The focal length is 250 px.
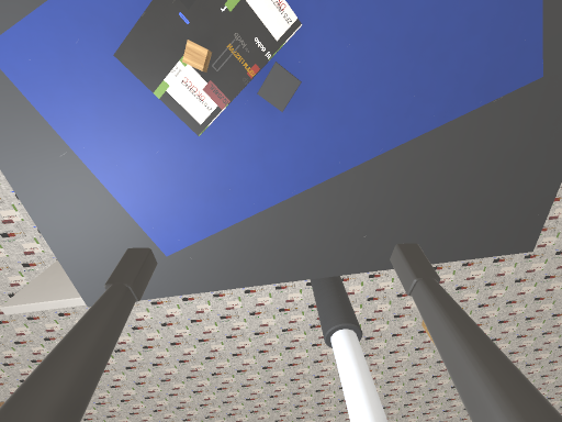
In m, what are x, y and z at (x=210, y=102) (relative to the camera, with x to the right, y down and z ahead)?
(-0.101, -0.154, 0.353)

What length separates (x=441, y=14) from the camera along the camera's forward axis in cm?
32.9

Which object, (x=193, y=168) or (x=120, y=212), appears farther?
(x=120, y=212)

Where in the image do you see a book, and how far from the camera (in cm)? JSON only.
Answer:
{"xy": [216, 29], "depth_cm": 31.6}

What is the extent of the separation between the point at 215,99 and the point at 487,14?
0.38m

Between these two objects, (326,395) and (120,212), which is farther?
(326,395)

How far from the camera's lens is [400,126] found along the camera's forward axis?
15.37 inches

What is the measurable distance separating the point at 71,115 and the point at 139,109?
9.8 cm

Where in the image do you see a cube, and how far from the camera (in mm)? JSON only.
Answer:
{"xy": [197, 56], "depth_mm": 306}

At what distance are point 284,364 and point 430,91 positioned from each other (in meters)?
2.29

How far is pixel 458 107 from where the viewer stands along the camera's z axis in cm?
38.2

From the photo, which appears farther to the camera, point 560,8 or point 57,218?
point 57,218

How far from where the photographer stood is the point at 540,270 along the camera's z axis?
1794mm

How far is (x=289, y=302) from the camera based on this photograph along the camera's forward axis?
180.1 centimetres

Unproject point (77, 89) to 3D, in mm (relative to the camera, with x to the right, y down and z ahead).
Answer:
(-283, -168, 345)

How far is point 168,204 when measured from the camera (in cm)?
42.8

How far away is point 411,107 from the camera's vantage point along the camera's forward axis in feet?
1.24

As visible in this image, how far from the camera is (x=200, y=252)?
47.5 cm

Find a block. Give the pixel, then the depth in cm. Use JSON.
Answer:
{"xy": [279, 87], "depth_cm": 33.8}

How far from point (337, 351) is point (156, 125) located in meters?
0.55
